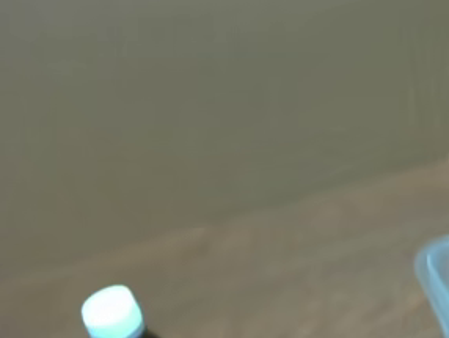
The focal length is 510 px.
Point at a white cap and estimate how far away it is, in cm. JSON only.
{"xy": [112, 312], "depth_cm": 28.6}
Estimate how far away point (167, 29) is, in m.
0.529
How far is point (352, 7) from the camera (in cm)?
55.1
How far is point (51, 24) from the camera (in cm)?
51.0
